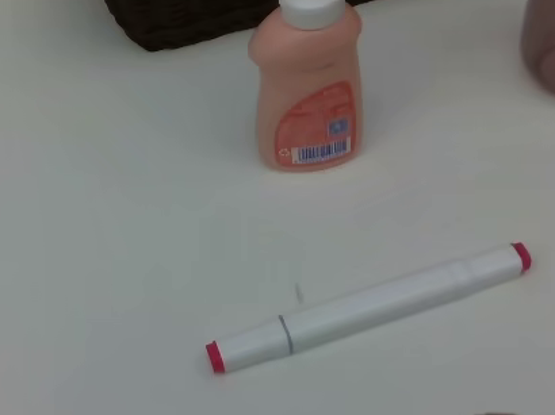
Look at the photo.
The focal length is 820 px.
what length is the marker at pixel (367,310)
156 mm

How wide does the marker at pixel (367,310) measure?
17 mm

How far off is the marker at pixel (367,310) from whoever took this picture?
381 mm

